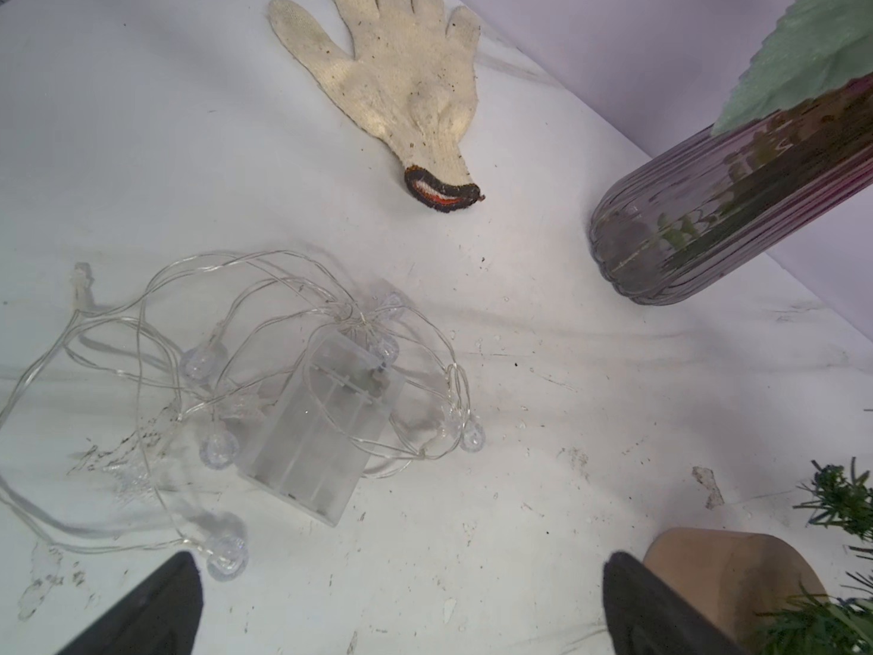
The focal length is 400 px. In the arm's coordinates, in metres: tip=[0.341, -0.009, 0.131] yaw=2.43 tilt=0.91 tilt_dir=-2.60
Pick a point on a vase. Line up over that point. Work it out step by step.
Vase: pixel (712, 202)
Going straight down, the gripper lands at: (320, 545)
Error right in the image ≈ 0.215 m
Error up in the image ≈ 0.184 m
Image right, in the arm's axes = (cos(yaw), sin(yaw)) = (cos(2.43), sin(2.43)) = (-0.757, 0.653)
Image up, in the arm's axes = (-sin(yaw), cos(yaw)) = (-0.653, -0.757)
Move = error right · image right + error up · image up = 0.215 · (-0.757, 0.653) + 0.184 · (-0.653, -0.757) = (-0.283, 0.001) m
Target = tip + move = (0.341, -0.009) + (-0.283, 0.001) = (0.058, -0.008) m
Length of the move = √((-0.283)² + 0.001²) = 0.283 m
Already lined up (within 0.02 m)? 0.283 ≥ 0.02, so no
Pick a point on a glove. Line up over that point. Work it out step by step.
Glove: pixel (402, 89)
Going straight down, the gripper lands at: (320, 545)
Error right in the image ≈ 0.033 m
Error up in the image ≈ 0.283 m
Image right, in the arm's axes = (cos(yaw), sin(yaw)) = (cos(2.43), sin(2.43)) = (-0.757, 0.653)
Image up, in the arm's axes = (-sin(yaw), cos(yaw)) = (-0.653, -0.757)
Move = error right · image right + error up · image up = 0.033 · (-0.757, 0.653) + 0.283 · (-0.653, -0.757) = (-0.210, -0.193) m
Target = tip + move = (0.341, -0.009) + (-0.210, -0.193) = (0.131, -0.202) m
Length of the move = √((-0.210)² + (-0.193)²) = 0.285 m
Already lined up (within 0.02 m)? 0.285 ≥ 0.02, so no
